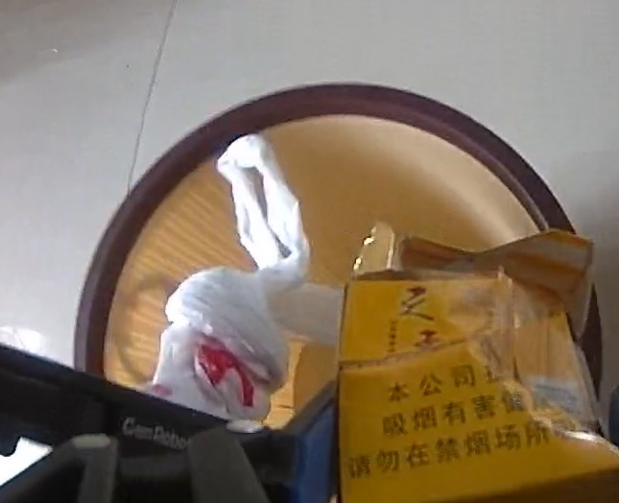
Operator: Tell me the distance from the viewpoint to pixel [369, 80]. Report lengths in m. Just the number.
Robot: 0.902
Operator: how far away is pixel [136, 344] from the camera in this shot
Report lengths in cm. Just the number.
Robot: 37.0
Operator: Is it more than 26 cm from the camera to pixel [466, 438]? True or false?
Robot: False.
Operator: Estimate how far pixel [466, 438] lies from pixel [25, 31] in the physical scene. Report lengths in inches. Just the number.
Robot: 47.4
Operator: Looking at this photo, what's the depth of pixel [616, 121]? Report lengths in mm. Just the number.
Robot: 793
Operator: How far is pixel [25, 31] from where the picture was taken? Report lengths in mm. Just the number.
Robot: 1120
